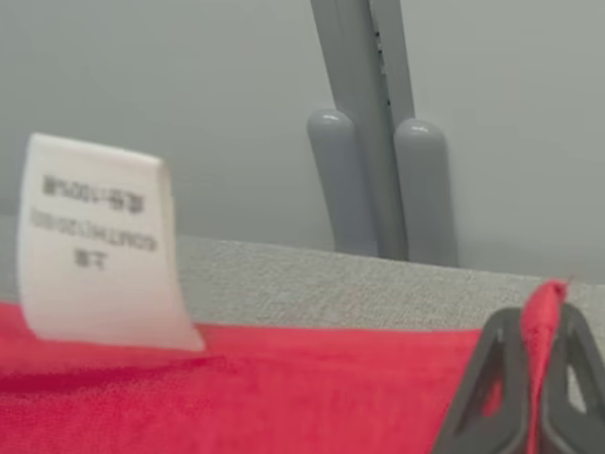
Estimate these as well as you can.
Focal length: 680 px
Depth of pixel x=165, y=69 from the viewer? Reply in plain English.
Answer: From the lens, pixel x=165, y=69 is about 583mm away.
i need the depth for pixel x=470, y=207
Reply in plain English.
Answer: Judging by eye, pixel x=470, y=207 is 542mm from the camera.
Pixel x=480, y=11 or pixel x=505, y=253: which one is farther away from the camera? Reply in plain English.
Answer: From the camera's viewpoint, the farther of pixel x=480, y=11 and pixel x=505, y=253 is pixel x=505, y=253.
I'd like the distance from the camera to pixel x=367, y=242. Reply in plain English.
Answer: The distance from the camera to pixel x=367, y=242 is 596mm.
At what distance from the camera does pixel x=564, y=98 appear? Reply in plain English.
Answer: Pixel x=564, y=98 has a depth from the camera of 444mm.
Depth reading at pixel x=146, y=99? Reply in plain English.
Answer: Relative to the camera, pixel x=146, y=99 sits at a depth of 610mm.
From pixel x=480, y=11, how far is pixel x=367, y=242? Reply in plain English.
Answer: The distance separating pixel x=480, y=11 and pixel x=367, y=242 is roughly 231mm.
